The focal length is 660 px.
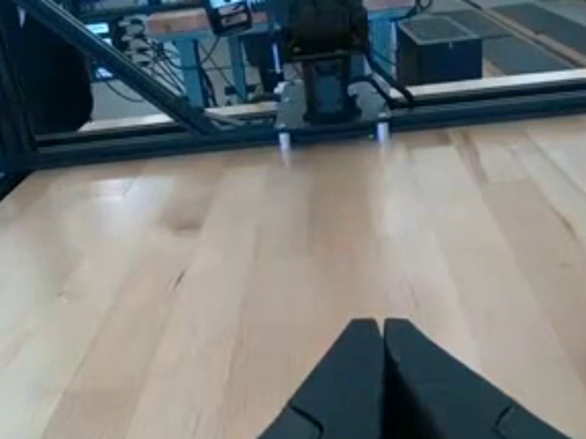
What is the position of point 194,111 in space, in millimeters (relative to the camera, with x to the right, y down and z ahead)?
(-109, -121, 756)

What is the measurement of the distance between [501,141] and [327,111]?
19.4 centimetres

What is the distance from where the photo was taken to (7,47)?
2.419 feet

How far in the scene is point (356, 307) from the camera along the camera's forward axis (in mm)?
417

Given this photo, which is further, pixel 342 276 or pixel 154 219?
pixel 154 219

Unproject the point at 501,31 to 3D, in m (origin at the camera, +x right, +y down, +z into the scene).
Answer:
(1.416, -1.269, 4.474)

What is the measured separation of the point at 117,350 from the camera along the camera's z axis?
16.10 inches

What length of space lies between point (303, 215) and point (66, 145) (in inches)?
14.26

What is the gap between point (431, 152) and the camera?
662mm

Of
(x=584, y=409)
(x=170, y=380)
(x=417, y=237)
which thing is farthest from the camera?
(x=417, y=237)

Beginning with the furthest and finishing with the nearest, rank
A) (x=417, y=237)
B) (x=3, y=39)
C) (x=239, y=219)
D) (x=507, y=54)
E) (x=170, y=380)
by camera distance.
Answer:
(x=507, y=54)
(x=3, y=39)
(x=239, y=219)
(x=417, y=237)
(x=170, y=380)

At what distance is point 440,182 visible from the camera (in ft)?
1.926

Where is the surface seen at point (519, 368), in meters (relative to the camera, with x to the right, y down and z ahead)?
(0.120, 0.079, 0.342)

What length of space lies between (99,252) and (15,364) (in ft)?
0.497

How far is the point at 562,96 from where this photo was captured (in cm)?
72.9

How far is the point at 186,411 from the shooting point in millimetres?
347

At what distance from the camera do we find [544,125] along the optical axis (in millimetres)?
697

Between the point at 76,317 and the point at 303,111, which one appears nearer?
the point at 76,317

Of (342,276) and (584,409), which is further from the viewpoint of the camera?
(342,276)

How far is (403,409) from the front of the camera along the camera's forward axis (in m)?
0.089

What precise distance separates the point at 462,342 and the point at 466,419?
1.027 ft

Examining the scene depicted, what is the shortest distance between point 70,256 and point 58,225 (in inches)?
3.04

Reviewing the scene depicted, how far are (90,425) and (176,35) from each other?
166.6cm
